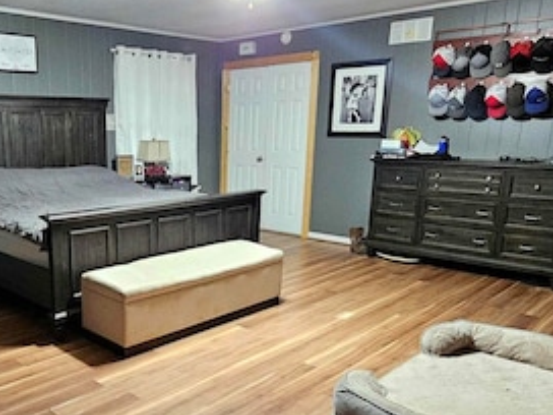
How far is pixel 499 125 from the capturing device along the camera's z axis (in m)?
5.51

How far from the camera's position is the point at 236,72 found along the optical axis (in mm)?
7021

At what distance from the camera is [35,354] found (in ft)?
9.32

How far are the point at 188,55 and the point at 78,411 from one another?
5.08 meters

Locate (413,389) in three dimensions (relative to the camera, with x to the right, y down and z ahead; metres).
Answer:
(0.58, 0.82, 2.53)

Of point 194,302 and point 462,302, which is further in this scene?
point 462,302

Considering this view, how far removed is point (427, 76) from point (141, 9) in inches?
110

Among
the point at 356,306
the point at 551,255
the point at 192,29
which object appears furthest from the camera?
the point at 192,29

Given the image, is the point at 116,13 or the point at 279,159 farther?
the point at 279,159

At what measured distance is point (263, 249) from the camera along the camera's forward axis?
4.01 meters

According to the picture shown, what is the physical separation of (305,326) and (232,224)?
115 centimetres

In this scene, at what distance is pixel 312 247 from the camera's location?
6.19 metres

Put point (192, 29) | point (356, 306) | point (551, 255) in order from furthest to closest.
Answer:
point (192, 29) > point (551, 255) > point (356, 306)

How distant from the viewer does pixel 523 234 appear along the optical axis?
16.5 ft

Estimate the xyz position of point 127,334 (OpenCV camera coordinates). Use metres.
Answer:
(-0.86, 0.73, 2.90)

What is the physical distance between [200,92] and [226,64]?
1.67 feet

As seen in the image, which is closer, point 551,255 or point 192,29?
point 551,255

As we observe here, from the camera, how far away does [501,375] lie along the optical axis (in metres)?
2.74

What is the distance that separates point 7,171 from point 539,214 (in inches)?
176

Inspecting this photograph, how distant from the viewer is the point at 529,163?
498cm

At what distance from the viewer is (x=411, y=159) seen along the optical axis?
5493 mm

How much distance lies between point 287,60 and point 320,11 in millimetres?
972

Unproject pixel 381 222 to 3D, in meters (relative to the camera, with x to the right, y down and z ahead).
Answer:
(0.94, 0.18, 5.67)
